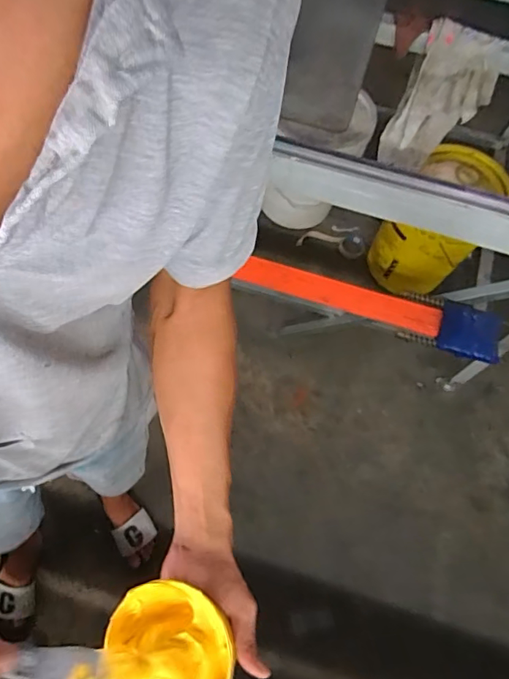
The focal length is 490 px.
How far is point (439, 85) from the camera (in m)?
1.075
